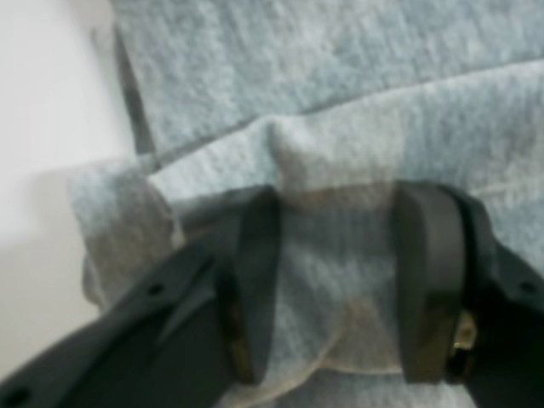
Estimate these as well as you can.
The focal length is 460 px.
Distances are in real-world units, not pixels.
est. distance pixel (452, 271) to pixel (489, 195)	29 millimeters.
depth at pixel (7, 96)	135 millimeters.
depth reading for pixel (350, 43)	101 millimeters.
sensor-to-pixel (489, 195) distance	98 millimeters.
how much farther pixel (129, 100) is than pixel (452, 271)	41 millimeters.
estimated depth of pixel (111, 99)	125 millimeters.
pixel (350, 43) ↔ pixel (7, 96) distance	91 millimeters.
